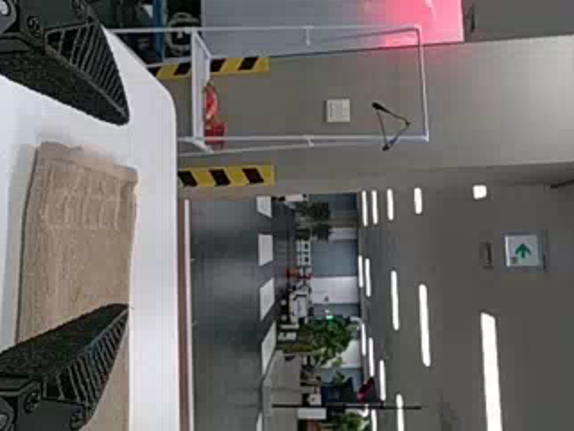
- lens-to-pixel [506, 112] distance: 2.0m
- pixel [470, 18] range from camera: 4.0m
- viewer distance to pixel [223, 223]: 4.3m
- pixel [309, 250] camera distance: 10.2m
